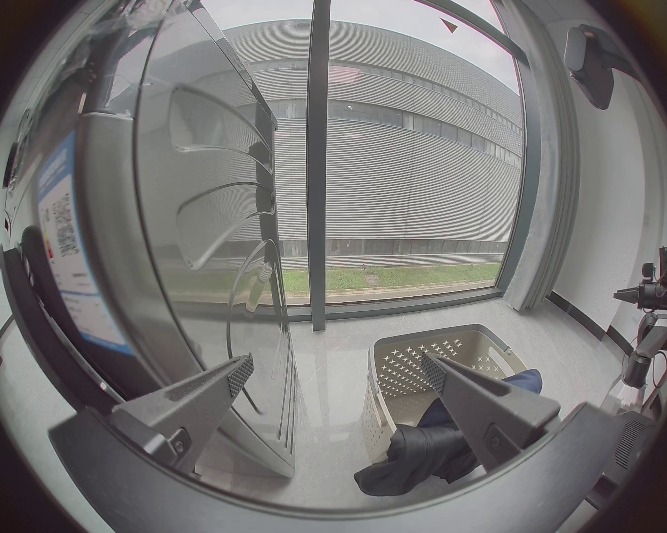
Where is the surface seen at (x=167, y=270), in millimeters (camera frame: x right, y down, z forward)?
(-95, 2, 81)

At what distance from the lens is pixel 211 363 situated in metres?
0.117

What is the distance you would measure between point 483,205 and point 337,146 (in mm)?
955

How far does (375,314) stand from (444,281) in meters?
0.534

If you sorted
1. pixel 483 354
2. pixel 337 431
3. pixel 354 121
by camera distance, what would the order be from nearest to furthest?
pixel 483 354 < pixel 337 431 < pixel 354 121

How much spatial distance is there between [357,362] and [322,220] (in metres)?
0.604

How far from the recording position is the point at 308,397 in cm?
56.2

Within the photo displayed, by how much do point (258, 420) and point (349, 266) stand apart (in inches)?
31.74

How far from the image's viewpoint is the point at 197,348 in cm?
10.2

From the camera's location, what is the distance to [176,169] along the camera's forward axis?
82 mm

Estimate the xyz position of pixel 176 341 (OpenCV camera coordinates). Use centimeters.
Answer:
(-9.4, 4.5, 8.3)

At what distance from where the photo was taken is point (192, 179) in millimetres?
100

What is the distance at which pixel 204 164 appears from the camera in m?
0.111

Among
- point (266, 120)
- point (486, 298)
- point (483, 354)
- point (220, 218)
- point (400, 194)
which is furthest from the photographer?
point (486, 298)

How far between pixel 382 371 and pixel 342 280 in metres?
0.574

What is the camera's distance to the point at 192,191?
0.102 metres

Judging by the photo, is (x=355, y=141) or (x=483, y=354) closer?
(x=483, y=354)

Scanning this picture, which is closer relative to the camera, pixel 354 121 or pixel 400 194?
pixel 354 121

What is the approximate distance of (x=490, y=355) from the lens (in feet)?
1.217

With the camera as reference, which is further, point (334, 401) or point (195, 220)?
point (334, 401)

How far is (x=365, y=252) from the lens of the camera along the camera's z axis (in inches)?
36.29

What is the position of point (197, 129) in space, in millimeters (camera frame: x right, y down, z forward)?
(-99, -101, 92)

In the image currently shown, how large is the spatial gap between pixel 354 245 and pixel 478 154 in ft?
3.042
